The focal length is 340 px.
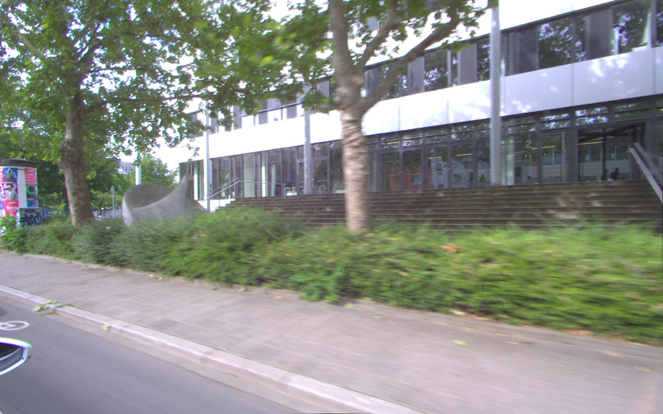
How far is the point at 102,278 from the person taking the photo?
24.2 feet

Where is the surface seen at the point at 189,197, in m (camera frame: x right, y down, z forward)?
(-4.12, -0.45, 9.84)

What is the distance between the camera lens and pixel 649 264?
395 cm

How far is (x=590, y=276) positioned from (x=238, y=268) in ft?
16.8

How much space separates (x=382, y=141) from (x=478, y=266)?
1515 centimetres

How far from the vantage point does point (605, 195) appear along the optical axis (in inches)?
382

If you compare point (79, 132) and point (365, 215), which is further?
point (79, 132)

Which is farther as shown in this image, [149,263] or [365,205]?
[149,263]

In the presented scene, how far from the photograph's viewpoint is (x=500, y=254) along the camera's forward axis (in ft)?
14.4

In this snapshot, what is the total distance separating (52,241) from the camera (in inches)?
407

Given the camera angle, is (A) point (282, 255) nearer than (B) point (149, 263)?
Yes

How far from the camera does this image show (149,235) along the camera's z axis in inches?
296

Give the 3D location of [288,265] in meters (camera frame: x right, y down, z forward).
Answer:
(-0.71, 0.82, 5.57)

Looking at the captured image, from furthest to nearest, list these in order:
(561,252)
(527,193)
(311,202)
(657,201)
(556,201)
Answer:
1. (311,202)
2. (527,193)
3. (556,201)
4. (657,201)
5. (561,252)

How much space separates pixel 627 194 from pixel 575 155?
5.34 m

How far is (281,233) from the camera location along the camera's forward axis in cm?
711

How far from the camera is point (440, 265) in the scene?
4637 mm

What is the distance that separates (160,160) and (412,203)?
4569cm

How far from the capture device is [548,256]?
13.5 feet

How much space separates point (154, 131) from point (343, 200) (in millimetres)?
7806

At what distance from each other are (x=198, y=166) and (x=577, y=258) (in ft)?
89.2

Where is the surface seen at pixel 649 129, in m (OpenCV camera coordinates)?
(12.07, -3.08, 12.88)

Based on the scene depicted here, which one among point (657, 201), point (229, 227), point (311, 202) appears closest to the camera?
point (229, 227)
